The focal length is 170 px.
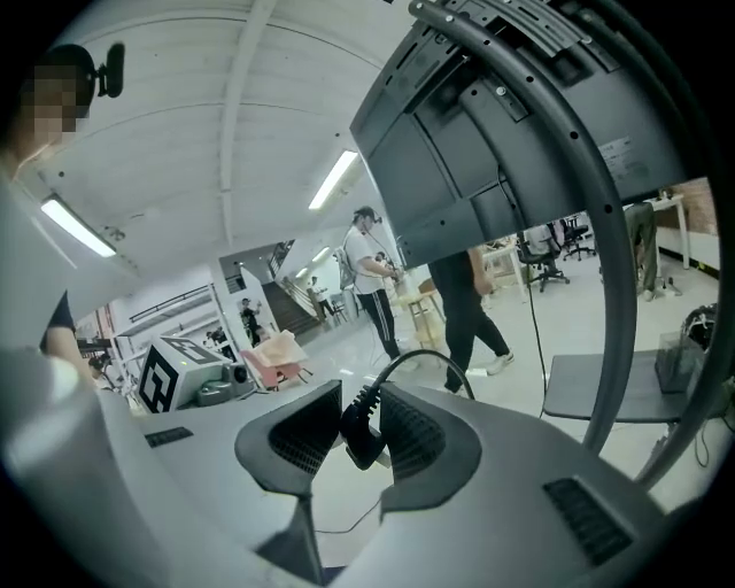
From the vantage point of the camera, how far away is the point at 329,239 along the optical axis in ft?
14.570

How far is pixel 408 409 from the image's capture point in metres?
0.075

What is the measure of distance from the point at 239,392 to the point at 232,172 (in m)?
2.586

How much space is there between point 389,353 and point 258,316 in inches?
155.97

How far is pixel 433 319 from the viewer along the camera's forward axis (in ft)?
6.163

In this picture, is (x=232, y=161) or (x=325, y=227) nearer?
(x=232, y=161)

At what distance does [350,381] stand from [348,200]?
3519mm

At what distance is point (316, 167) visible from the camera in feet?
7.273

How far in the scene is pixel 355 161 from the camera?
7.454 feet

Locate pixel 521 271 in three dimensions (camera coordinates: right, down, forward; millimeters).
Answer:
(2562, -401, 2214)

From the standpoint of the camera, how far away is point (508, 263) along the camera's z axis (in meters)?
2.511

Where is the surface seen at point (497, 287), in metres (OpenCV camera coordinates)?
(2.507, -0.165, 2.755)

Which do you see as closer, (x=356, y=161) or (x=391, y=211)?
(x=391, y=211)

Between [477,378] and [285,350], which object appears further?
[285,350]

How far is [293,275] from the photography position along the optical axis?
14.275 feet

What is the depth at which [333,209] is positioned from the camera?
367.6cm

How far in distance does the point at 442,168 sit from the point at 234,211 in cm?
311.6
